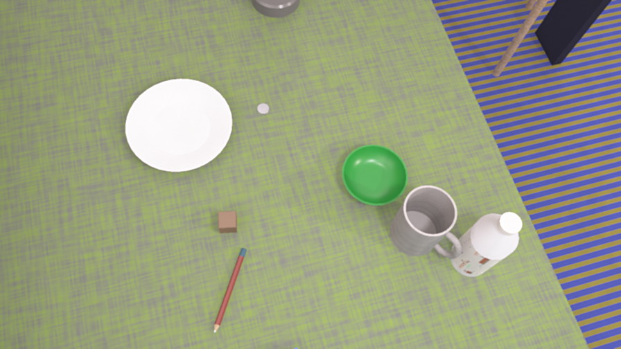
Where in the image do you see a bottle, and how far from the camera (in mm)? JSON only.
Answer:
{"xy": [487, 243], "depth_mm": 806}

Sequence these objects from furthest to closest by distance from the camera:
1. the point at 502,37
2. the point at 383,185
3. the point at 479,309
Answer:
the point at 502,37
the point at 383,185
the point at 479,309

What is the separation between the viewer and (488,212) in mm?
974

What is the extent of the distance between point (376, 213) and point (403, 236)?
8.9cm

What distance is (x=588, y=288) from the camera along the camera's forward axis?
6.166 ft

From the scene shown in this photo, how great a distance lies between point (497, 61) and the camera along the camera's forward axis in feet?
7.30

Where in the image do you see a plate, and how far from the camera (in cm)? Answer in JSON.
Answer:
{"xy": [179, 124], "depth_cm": 100.2}

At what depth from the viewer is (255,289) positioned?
2.948 ft

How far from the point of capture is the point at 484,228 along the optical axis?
0.81 meters

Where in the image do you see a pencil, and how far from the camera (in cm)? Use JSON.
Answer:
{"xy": [229, 289], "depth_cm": 88.7}

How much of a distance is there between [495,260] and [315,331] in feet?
0.96

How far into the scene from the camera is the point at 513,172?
6.676 feet

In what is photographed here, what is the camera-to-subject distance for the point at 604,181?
2042 millimetres

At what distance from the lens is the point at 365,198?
962 mm

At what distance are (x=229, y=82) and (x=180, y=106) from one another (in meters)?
0.10

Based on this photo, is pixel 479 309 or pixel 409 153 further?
pixel 409 153

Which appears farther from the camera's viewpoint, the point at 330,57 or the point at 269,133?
the point at 330,57

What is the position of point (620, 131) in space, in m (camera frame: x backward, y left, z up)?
(-2.129, -1.166, 0.163)

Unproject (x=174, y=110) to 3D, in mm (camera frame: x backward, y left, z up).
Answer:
(-1013, 244, 115)

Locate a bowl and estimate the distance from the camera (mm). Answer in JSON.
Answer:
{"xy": [374, 174], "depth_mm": 985}

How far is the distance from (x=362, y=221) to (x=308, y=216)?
9.2 cm
